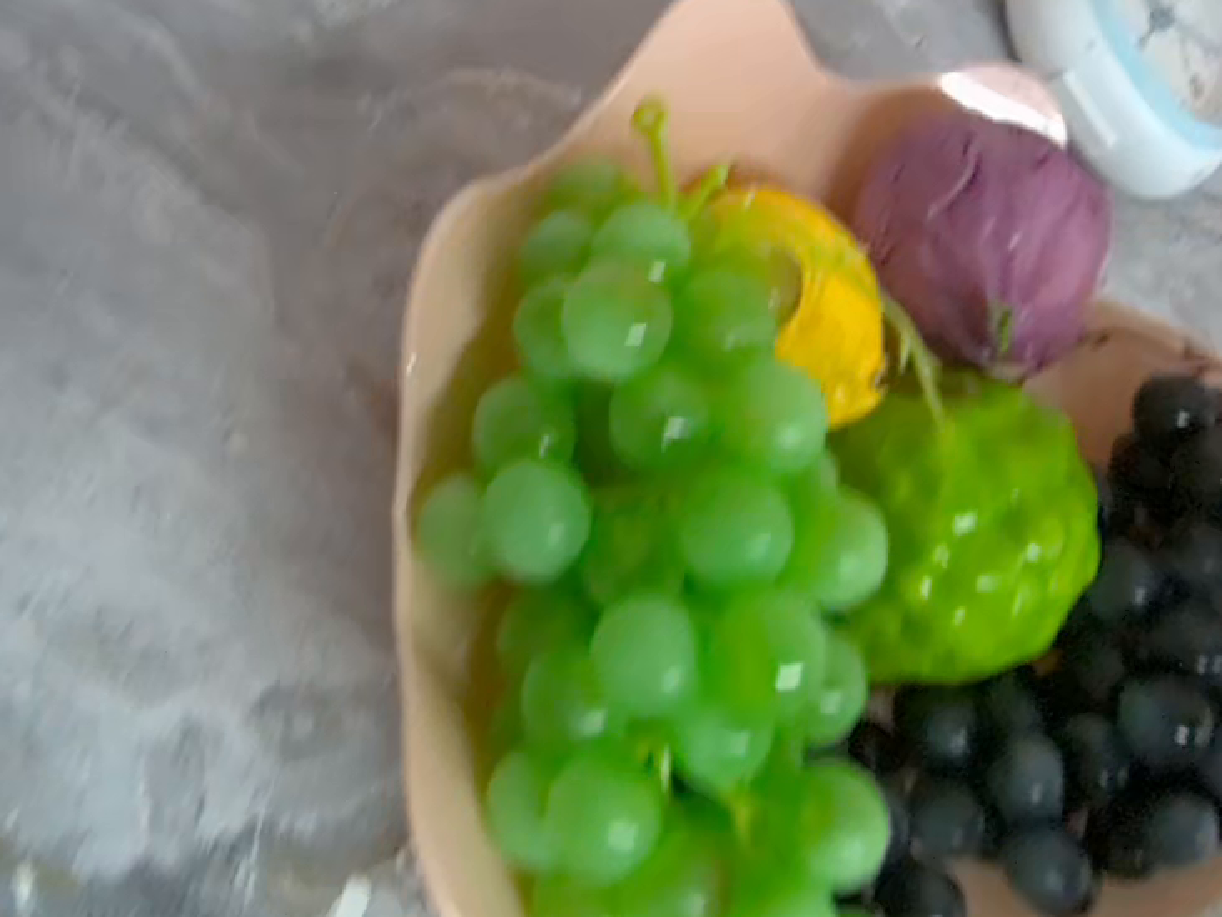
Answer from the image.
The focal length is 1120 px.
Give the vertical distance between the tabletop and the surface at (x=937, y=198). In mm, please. 74 mm
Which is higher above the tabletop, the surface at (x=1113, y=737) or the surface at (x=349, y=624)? The surface at (x=1113, y=737)
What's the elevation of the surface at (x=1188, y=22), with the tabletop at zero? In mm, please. 30 mm
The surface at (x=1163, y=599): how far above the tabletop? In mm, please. 78 mm
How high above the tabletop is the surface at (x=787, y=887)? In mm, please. 84 mm
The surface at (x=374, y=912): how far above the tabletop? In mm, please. 0 mm
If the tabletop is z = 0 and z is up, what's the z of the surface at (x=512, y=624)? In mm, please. 60 mm
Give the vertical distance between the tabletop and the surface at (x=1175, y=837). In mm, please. 77 mm
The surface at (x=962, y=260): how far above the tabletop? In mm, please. 75 mm
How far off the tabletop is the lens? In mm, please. 237 mm
